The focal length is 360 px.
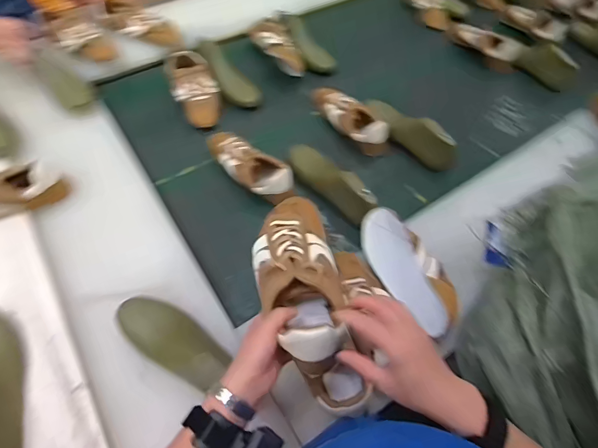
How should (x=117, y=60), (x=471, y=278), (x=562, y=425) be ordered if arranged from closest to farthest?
(x=562, y=425) → (x=471, y=278) → (x=117, y=60)

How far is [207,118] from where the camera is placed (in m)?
0.940

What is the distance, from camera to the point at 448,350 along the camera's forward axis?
63.2 centimetres

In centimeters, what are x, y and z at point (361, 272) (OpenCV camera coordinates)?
(11.5, 9.0, 66.5)

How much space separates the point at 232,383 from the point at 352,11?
143.9cm

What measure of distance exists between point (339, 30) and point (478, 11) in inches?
21.23

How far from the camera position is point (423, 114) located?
1.342 m

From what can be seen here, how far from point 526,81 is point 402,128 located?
0.475 meters

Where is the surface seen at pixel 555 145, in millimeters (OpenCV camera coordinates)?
(682, -209, 954)

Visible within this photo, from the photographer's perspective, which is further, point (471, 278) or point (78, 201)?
point (78, 201)

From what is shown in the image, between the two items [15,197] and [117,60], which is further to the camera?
[117,60]

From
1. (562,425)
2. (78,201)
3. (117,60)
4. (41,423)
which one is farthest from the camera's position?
(117,60)

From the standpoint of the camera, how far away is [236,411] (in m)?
0.377

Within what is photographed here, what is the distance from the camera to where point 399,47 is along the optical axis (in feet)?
4.295

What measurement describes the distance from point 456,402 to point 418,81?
4.001ft

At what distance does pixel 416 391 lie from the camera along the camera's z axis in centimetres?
34.0

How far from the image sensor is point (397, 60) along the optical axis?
4.363 feet

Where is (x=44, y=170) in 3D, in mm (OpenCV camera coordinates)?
(-509, -107, 716)

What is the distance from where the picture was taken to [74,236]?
71.4 centimetres

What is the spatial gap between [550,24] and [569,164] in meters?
0.857

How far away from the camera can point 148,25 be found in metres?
1.058

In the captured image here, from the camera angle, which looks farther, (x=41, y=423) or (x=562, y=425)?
(x=41, y=423)

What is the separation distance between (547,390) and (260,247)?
452 mm
